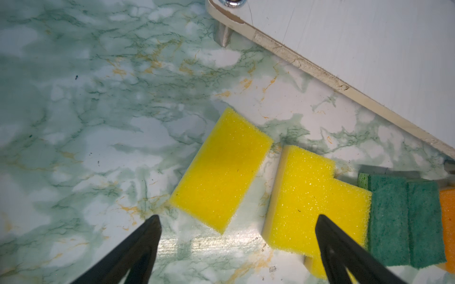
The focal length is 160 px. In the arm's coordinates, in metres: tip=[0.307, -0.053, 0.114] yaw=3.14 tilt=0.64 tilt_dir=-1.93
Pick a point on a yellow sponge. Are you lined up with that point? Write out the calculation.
Yellow sponge: at (218, 176)
Spot straight below the gripper: (216, 192)
Gap right in the picture ≈ 0.003 m
Gap up in the picture ≈ 0.015 m
Picture right, in the arm's axes = (cos(yaw), sin(yaw)) = (cos(3.14), sin(3.14)) = (-1.000, 0.002)
Picture up, in the arm's axes = (-sin(yaw), cos(yaw)) = (-0.002, -1.000)
Move = gap right × picture right + gap up × picture up = 0.003 × (-1.000, 0.002) + 0.015 × (-0.002, -1.000) = (-0.003, -0.015) m
Goal = tip + move = (0.307, -0.053) + (-0.003, -0.015) = (0.304, -0.068) m
Length of the move = √((-0.003)² + (-0.015)²) = 0.015 m
Lined up (within 0.02 m)? 0.015 < 0.02, so yes
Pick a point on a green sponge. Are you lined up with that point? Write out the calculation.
Green sponge: at (425, 215)
Spot straight below the gripper: (216, 192)
Gap right in the picture ≈ 0.322 m
Gap up in the picture ≈ -0.052 m
Picture right, in the arm's axes = (cos(yaw), sin(yaw)) = (cos(3.14), sin(3.14)) = (-1.000, 0.002)
Picture up, in the arm's axes = (-sin(yaw), cos(yaw)) = (-0.002, -1.000)
Move = gap right × picture right + gap up × picture up = 0.322 × (-1.000, 0.002) + (-0.052) × (-0.002, -1.000) = (-0.322, 0.053) m
Goal = tip + move = (0.307, -0.053) + (-0.322, 0.053) = (-0.015, 0.000) m
Length of the move = √((-0.322)² + 0.053²) = 0.326 m
Lined up (within 0.02 m)? 0.326 ≥ 0.02, so no
